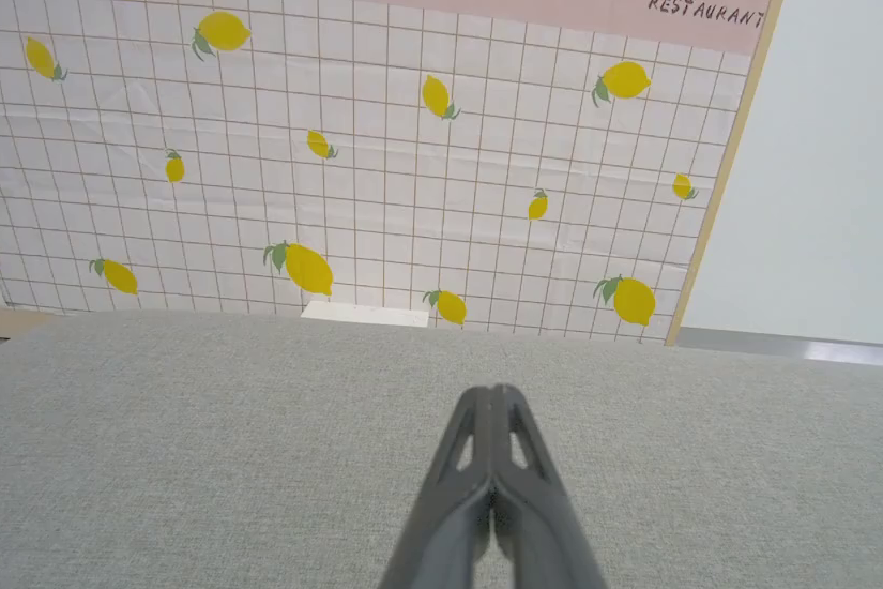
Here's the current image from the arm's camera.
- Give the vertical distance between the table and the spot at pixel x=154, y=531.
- approx. 0.0 cm
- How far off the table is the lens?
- approx. 20.2 cm
